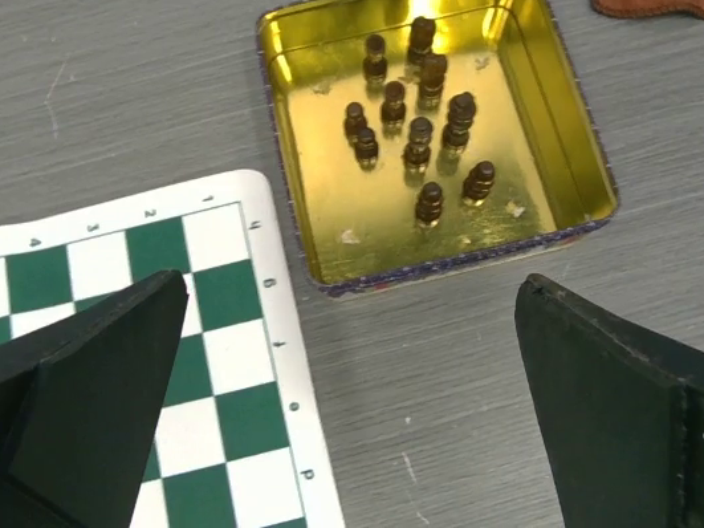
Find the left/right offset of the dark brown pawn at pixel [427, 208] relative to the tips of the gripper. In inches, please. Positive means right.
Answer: 1.8
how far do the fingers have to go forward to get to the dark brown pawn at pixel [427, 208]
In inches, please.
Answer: 5.6
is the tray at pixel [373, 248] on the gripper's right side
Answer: Yes.
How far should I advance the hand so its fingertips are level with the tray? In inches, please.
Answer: 5.1
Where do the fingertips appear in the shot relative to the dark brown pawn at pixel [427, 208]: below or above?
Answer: Below.
